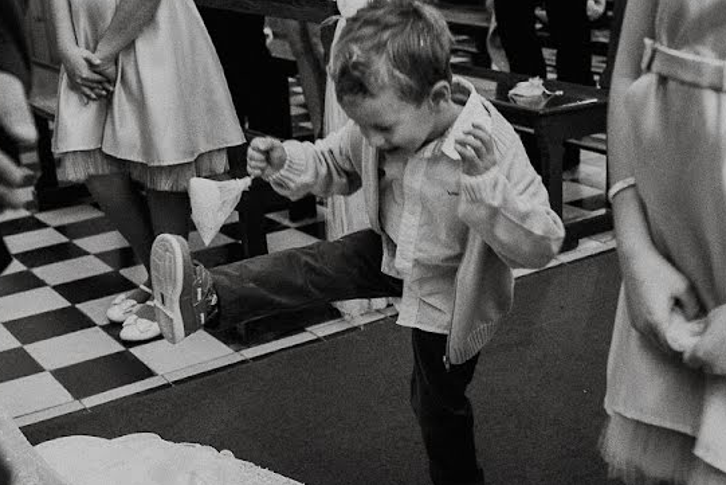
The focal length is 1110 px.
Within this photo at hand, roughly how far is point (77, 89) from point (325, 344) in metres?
1.06

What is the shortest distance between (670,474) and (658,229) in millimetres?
303

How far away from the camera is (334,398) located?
2.90m

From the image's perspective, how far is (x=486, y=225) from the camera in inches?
71.9

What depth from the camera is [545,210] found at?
185 cm

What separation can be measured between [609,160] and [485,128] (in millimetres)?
255

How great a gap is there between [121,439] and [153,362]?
735 mm

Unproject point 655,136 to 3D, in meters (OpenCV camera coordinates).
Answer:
(0.34, -0.12, 1.28)

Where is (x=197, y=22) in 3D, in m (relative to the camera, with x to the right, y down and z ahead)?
(-0.50, -0.66, 3.41)

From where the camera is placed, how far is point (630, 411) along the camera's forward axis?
134cm

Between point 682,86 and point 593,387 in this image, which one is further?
point 593,387

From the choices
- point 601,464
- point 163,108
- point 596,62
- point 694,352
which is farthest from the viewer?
point 596,62

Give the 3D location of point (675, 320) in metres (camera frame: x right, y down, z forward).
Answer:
(0.36, 0.09, 1.27)

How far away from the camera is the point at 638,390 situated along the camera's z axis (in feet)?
4.37

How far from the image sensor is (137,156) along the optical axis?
3.33 m

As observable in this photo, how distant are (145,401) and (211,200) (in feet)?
2.81

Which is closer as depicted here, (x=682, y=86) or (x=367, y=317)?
(x=682, y=86)

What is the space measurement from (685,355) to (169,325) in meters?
1.33

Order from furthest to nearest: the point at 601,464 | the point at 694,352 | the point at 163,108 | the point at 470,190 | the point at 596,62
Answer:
the point at 596,62 > the point at 163,108 > the point at 601,464 > the point at 470,190 > the point at 694,352

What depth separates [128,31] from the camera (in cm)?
324

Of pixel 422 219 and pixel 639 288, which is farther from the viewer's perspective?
pixel 422 219

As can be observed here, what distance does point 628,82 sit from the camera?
4.75 feet

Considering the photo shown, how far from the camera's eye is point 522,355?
10.0ft
